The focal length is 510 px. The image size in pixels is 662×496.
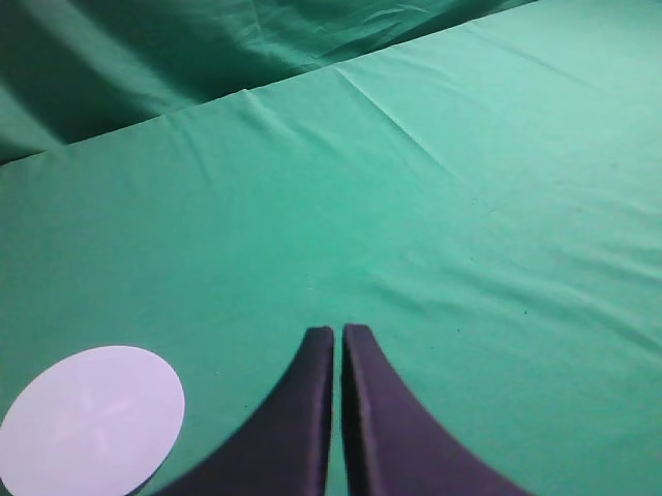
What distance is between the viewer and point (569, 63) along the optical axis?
663mm

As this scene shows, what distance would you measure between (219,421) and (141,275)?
0.563 ft

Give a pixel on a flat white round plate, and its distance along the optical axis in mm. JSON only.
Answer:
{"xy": [91, 421], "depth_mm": 350}

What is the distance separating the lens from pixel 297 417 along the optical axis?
0.258ft

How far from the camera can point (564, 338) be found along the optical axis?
0.37 m

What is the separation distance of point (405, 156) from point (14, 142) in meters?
0.47

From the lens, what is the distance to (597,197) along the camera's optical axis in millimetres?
469

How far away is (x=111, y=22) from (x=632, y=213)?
0.59 meters

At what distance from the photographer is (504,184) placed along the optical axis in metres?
0.50

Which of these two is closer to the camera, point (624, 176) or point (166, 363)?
point (166, 363)

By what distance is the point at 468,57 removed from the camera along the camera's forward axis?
70.8 cm

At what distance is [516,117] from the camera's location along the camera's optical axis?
58.4 cm

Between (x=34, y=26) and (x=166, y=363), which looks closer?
(x=166, y=363)

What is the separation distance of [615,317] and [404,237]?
0.571 feet

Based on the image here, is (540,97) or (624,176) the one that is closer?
(624,176)

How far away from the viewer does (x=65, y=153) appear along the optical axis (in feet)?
2.07

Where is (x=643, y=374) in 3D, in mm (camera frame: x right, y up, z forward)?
(207, -96, 340)

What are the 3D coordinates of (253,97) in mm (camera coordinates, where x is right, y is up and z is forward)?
(-104, 179, 686)
